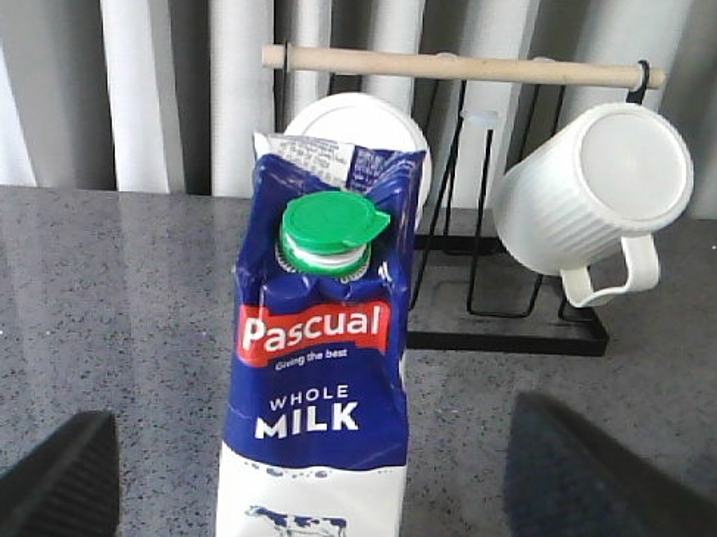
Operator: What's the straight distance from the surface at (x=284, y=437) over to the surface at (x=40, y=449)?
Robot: About 15.9 cm
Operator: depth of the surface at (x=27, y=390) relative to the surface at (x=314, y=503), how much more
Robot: About 14.9 cm
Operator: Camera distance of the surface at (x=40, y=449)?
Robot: About 9.0 cm
